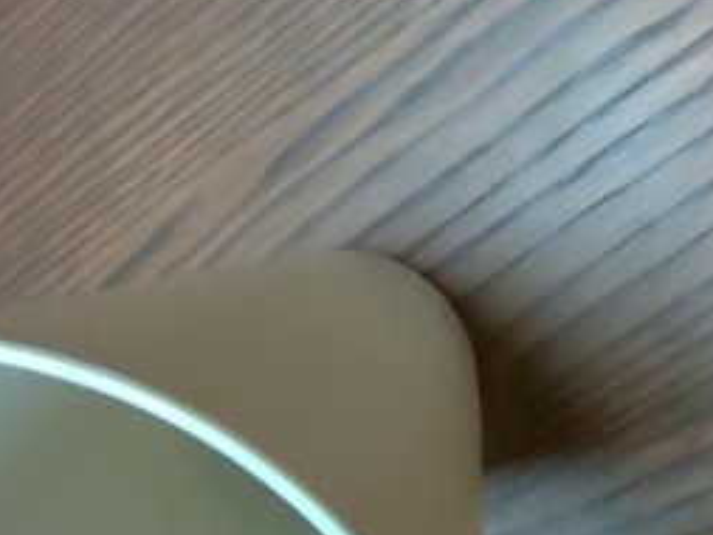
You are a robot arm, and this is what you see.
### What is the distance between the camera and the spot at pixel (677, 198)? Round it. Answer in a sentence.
The depth is 22 cm.

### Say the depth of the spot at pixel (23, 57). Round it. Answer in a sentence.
I'd estimate 29 cm.

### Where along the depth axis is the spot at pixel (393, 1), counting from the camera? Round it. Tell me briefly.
Approximately 24 cm.

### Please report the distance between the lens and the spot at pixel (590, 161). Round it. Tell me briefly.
Estimated at 23 cm.

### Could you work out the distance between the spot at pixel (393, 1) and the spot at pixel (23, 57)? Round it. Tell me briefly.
Estimated: 12 cm.

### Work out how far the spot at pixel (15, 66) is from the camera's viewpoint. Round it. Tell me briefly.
About 29 cm.

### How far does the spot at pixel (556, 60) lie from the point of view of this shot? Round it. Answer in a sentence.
I'd say 23 cm.

